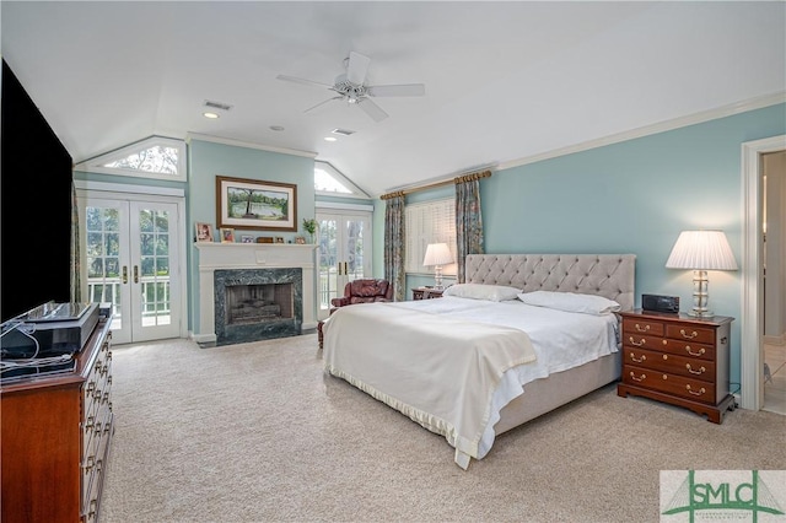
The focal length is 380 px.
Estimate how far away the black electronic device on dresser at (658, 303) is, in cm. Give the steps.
Opposite edges: (641, 302), (679, 305)
Real size ≈ 33.5 cm
Size in pixels = √((679 - 641)² + (305 - 302)²) = 38 px
Depth = focal length × real size / size in pixels = 380 × 33.5 / 38 = 335.0 cm
